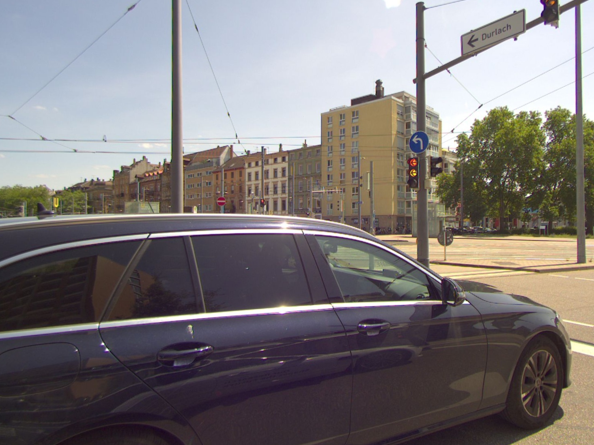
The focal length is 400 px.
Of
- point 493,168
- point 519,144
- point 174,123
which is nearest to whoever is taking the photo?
point 174,123

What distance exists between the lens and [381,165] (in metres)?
69.0

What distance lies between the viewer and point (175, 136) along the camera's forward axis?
357 inches

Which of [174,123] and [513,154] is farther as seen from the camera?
[513,154]

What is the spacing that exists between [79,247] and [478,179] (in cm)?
7170

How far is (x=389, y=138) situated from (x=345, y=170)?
10103mm

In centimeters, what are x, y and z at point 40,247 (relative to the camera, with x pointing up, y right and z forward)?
(-10, -103, 161)

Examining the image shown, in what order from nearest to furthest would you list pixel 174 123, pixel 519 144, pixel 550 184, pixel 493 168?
1. pixel 174 123
2. pixel 519 144
3. pixel 493 168
4. pixel 550 184

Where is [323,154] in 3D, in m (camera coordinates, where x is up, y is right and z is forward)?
(12.70, 5.25, 77.73)

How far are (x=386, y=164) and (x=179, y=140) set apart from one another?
6224 cm

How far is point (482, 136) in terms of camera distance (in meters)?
64.4

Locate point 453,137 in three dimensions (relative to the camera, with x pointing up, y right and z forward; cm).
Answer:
(1433, 2747, 6983)

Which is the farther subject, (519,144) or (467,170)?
(467,170)

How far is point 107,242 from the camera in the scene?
1.74m

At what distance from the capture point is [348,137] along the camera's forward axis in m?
73.7

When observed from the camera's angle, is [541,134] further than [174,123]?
Yes

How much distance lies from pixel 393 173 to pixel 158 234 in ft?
229

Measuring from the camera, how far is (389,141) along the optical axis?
68.1 m

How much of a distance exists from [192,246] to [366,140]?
71.7 m

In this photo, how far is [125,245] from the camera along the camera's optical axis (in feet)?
5.95

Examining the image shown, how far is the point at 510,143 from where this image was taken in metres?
56.9

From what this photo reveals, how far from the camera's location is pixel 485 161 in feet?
223

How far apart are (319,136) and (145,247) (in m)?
78.5
